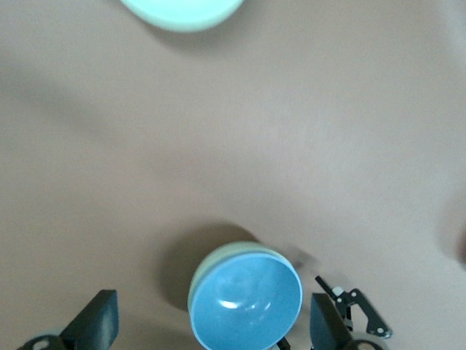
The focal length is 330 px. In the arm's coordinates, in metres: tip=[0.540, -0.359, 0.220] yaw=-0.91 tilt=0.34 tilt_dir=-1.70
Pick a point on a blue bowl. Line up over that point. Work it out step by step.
Blue bowl: at (244, 301)
Spot straight below the gripper: (177, 180)
Error right in the image ≈ 0.071 m
Error up in the image ≈ -0.163 m
Image right, in the arm's axes = (cos(yaw), sin(yaw)) = (cos(-0.91), sin(-0.91)) = (0.614, -0.790)
Image up, in the arm's axes = (-sin(yaw), cos(yaw)) = (0.790, 0.614)
Move = error right * image right + error up * image up = 0.071 * (0.614, -0.790) + (-0.163) * (0.790, 0.614) = (-0.085, -0.156) m
New position = tip + move = (0.540, -0.359) + (-0.085, -0.156) = (0.455, -0.515) m
Length of the move = sqrt((-0.085)^2 + (-0.156)^2) = 0.178 m
Lined up to begin with (within 0.02 m)? 0.178 >= 0.02, so no
